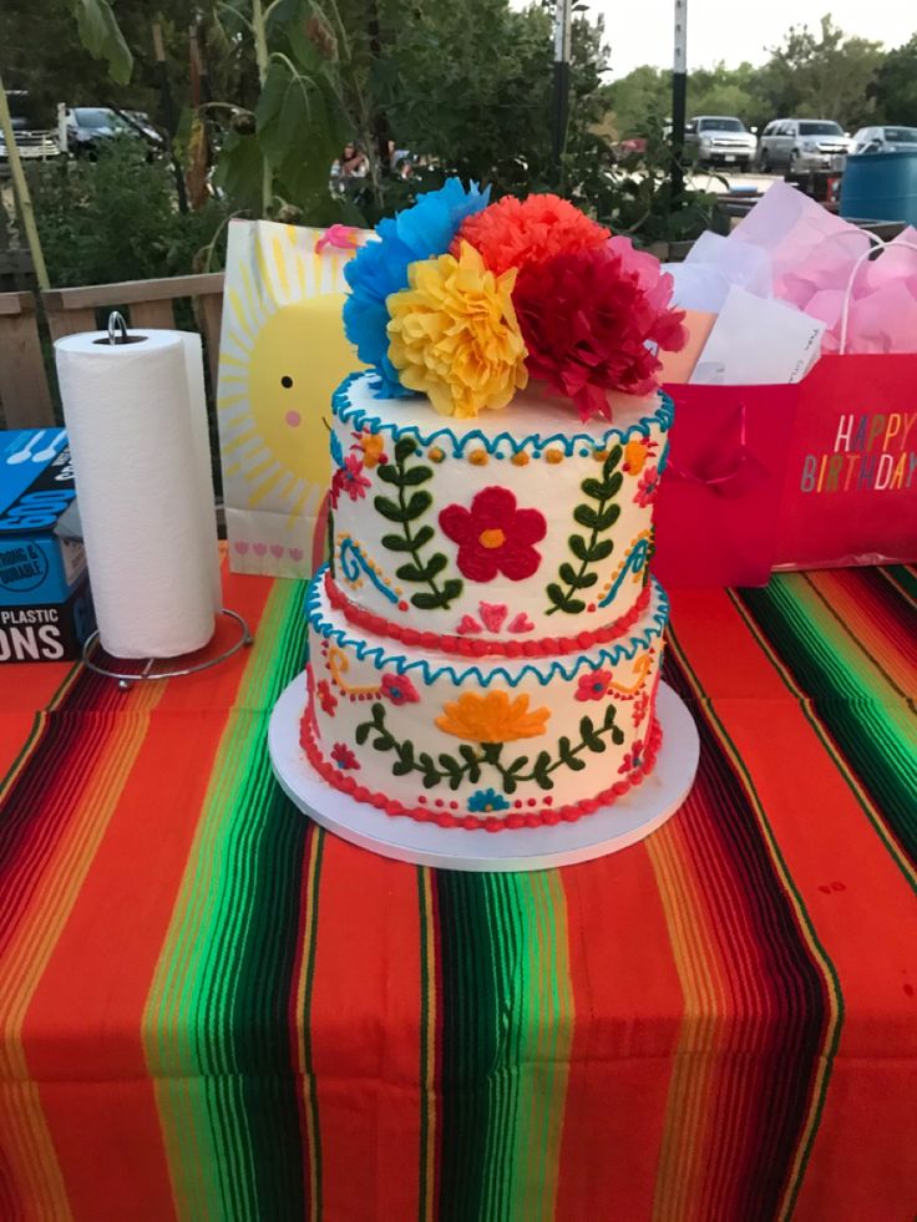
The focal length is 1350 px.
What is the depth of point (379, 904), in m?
0.93
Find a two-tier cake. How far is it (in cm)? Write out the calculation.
Location: (491, 522)
Opposite edges: (471, 826), (516, 203)
Size in pixels = sqrt((516 - 471)^2 + (826 - 203)^2) = 625 px
True size: about 43.8 cm
Distance = focal length * true size / size in pixels = 1350 * 43.8 / 625 = 94.6 cm
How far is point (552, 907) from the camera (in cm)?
93.5
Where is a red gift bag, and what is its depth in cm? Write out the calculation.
Location: (723, 483)
Opposite edges: (700, 583), (745, 386)
Size in pixels = sqrt((745 - 700)^2 + (583 - 386)^2) = 202 px
True size: about 19.3 cm
Distance = focal length * true size / size in pixels = 1350 * 19.3 / 202 = 129.0 cm
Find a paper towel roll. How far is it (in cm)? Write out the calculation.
Location: (142, 488)
Opposite edges: (130, 336), (165, 655)
Size in pixels = sqrt((165 - 130)^2 + (655 - 336)^2) = 321 px
True size: about 26.3 cm
Distance = focal length * true size / size in pixels = 1350 * 26.3 / 321 = 110.6 cm
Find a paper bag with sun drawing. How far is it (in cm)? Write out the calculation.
Location: (279, 390)
Opposite edges: (272, 574), (289, 226)
Size in pixels = sqrt((289 - 272)^2 + (574 - 226)^2) = 348 px
True size: about 33.6 cm
Distance = focal length * true size / size in pixels = 1350 * 33.6 / 348 = 130.3 cm
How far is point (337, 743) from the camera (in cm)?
101.7
